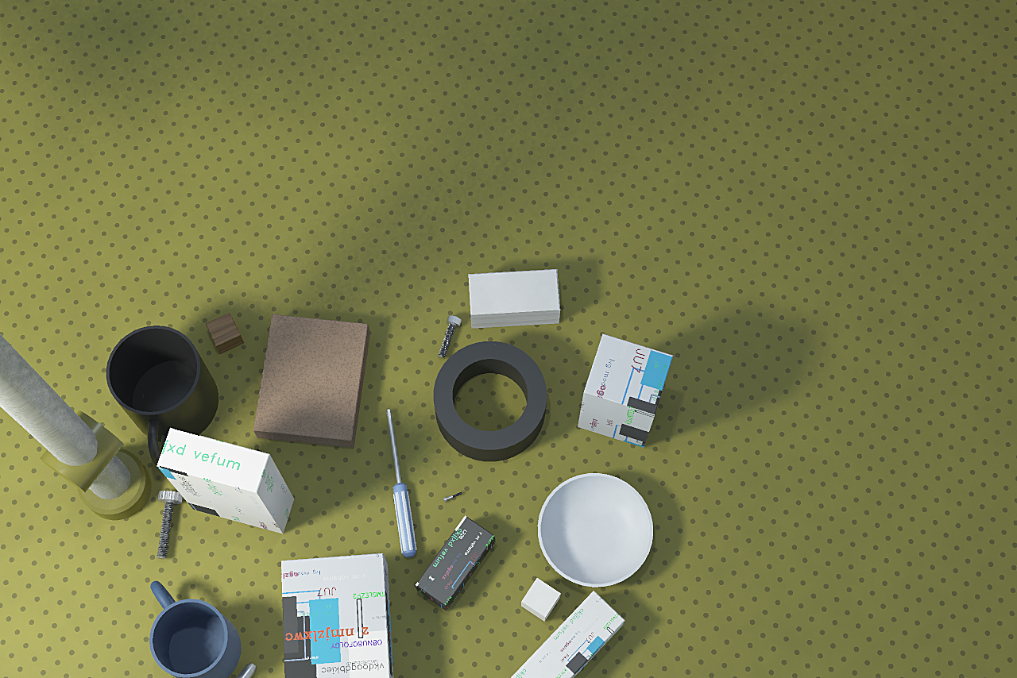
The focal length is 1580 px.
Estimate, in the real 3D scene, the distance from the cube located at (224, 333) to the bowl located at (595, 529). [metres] The actual distance between the cube located at (224, 333) and the bowl located at (595, 529) is close to 0.43 metres.
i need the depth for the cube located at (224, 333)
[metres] From where the picture was taken, the cube located at (224, 333) is about 1.63 metres away.
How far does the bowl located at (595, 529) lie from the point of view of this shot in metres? The bowl located at (595, 529) sits 1.59 metres from the camera.
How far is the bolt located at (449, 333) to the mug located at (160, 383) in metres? Measured point to point, the bolt located at (449, 333) and the mug located at (160, 383) are 0.30 metres apart.
